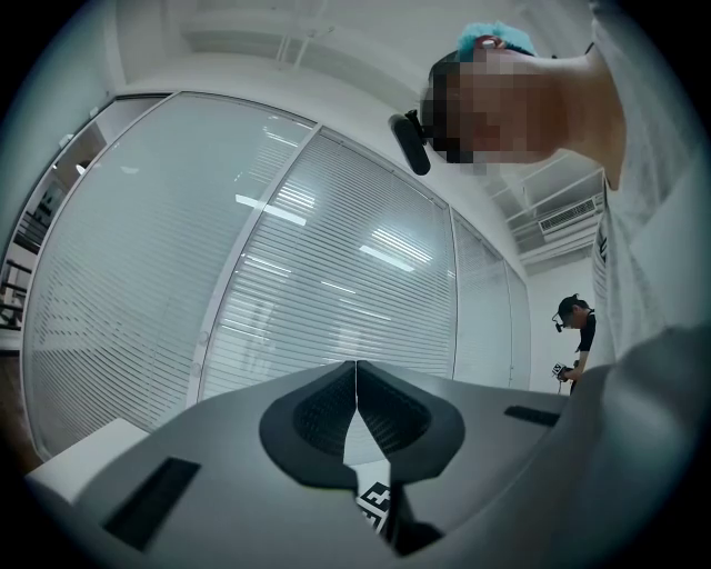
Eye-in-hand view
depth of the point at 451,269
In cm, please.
103.0
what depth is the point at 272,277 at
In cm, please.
52.5
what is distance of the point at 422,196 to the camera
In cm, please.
110.9
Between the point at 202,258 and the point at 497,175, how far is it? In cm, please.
324.5
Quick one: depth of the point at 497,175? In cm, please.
176.9
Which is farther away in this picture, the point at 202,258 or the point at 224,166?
point at 224,166
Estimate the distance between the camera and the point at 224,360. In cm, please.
39.7
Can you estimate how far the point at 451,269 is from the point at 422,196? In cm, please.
57.5
